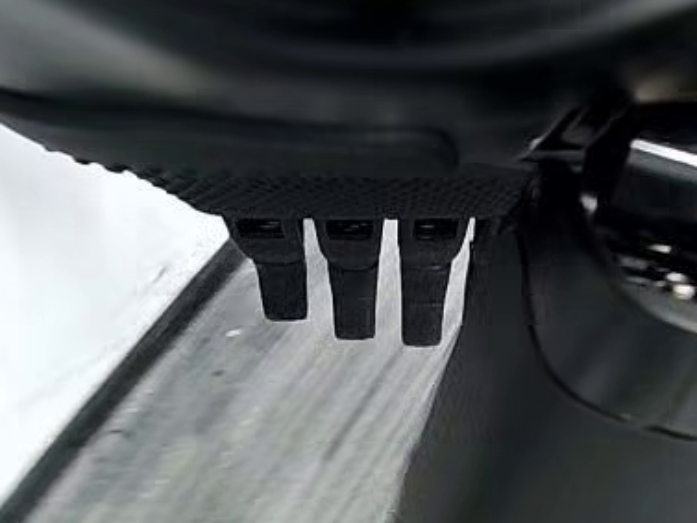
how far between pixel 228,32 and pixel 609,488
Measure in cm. 6.0 cm
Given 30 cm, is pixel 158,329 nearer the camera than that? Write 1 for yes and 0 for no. 0
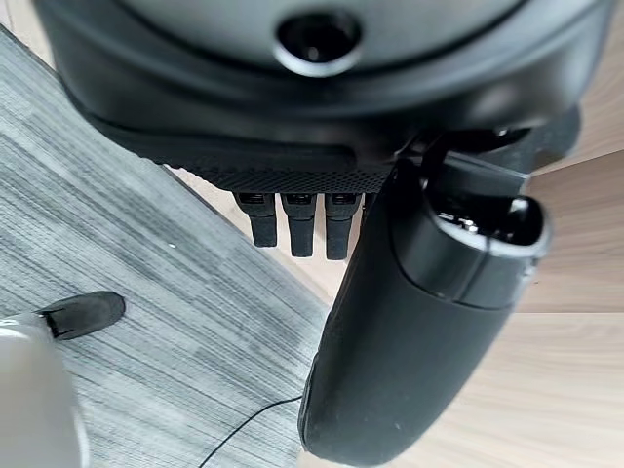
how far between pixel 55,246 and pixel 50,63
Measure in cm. 30.3 cm
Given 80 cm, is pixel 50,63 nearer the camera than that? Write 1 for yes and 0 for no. 1
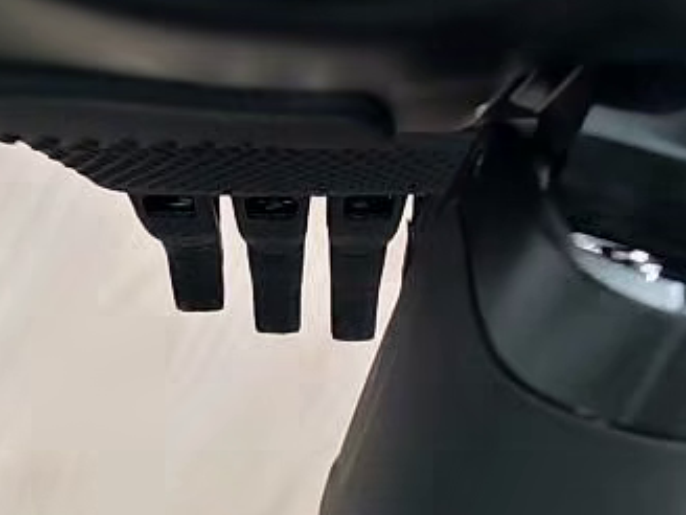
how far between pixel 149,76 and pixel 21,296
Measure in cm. 27.4 cm
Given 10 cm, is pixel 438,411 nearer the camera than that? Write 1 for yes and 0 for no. 1
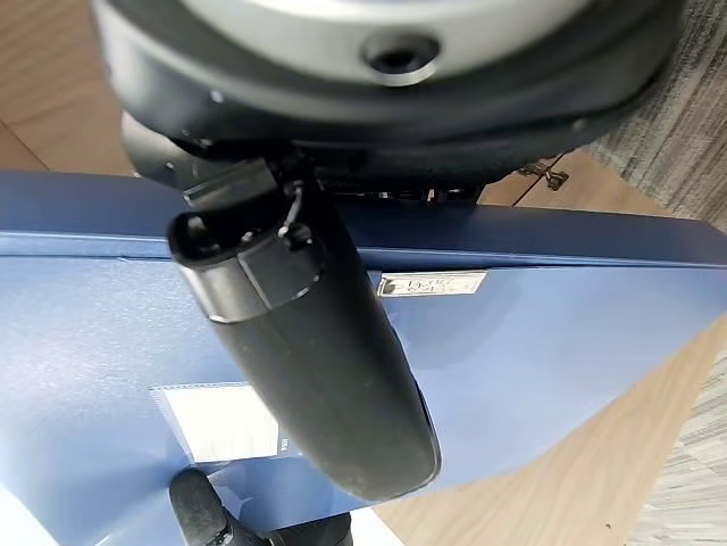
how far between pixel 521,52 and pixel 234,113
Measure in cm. 3.9 cm
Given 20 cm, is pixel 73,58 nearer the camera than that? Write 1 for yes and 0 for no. 0
